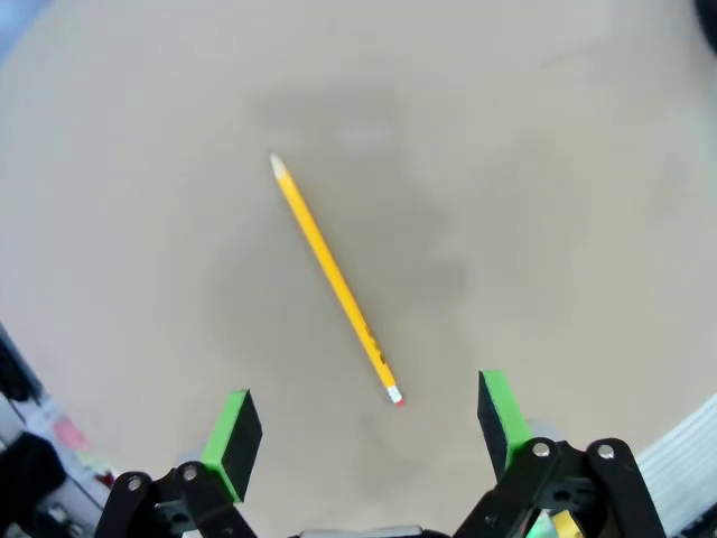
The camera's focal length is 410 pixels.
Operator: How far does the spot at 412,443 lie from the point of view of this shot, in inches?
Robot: roughly 11.3 in
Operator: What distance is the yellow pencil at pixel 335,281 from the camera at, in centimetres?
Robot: roughly 24.2 cm
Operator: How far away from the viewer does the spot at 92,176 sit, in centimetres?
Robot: roughly 22.5 cm
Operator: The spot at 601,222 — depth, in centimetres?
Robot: roughly 23.9 cm
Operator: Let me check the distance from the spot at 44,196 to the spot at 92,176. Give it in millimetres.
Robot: roughly 51 mm
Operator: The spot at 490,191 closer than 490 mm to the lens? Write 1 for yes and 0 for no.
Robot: 1
